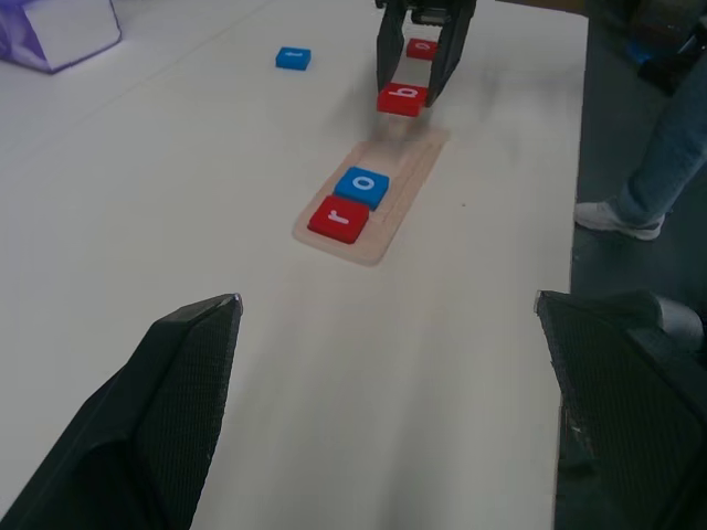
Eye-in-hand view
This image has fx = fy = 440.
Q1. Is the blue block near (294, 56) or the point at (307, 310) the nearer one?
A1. the point at (307, 310)

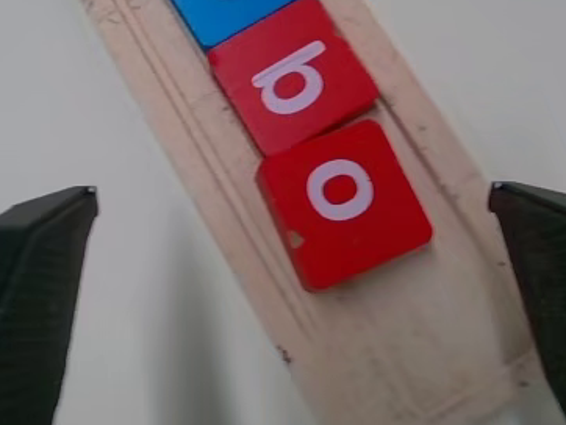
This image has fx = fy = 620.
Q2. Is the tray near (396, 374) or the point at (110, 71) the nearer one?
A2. the tray near (396, 374)

